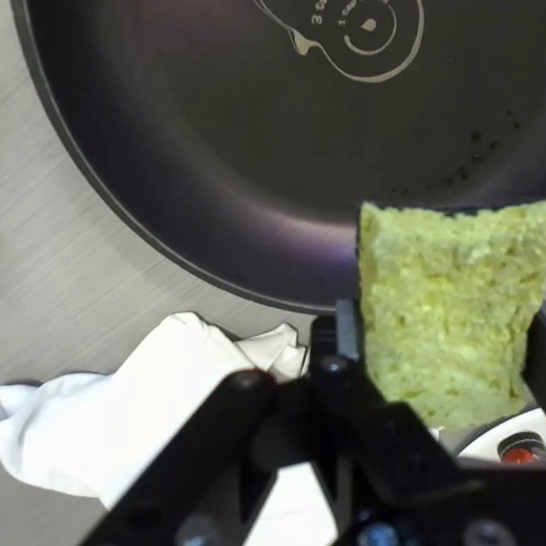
Give me the width of the sponge, please. (Unit: millimeters)
46 millimetres.
Tell me how far into the scene the pan sits, measured from the camera. (Unit: millimeters)
325 millimetres.
I'd like the distance from the camera to the sponge. (Unit: millimeters)
144 millimetres.
